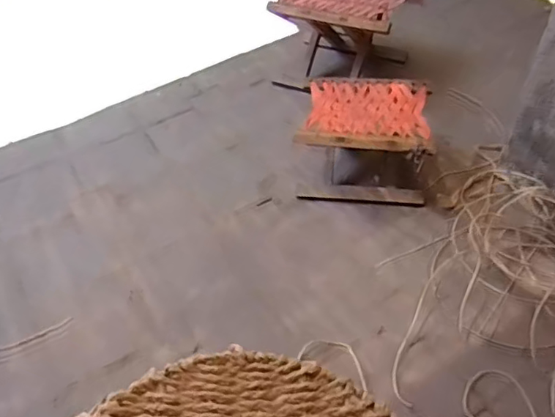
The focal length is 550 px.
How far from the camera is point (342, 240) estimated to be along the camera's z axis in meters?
1.20

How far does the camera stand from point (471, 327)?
1037mm

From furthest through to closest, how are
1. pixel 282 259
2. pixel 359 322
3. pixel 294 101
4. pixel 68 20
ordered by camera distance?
pixel 68 20, pixel 294 101, pixel 282 259, pixel 359 322

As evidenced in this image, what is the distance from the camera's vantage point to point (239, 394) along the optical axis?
0.36 m

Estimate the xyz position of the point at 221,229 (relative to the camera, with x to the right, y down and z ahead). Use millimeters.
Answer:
(-123, 47, 1201)

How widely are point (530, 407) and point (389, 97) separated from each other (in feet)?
2.23

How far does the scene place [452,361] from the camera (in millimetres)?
998

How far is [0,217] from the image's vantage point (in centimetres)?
126.5

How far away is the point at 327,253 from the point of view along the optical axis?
1.17m

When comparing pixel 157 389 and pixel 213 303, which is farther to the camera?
pixel 213 303

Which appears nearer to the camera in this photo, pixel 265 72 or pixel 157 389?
pixel 157 389

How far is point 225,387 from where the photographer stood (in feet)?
1.18

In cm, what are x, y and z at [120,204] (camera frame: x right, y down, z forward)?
(-36.6, -1.0, 127.3)

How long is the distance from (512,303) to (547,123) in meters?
0.38

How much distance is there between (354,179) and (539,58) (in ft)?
1.51

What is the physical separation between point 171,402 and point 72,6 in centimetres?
225.4

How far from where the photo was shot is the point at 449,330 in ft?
3.42

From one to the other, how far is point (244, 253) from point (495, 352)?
52.2 cm

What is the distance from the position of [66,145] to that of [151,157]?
22.6 centimetres

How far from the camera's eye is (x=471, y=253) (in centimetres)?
109.0

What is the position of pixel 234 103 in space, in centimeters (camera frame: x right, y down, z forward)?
(-12.5, -30.4, 160.7)

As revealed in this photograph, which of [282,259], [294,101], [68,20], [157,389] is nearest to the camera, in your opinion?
[157,389]

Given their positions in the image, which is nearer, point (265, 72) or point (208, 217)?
point (208, 217)
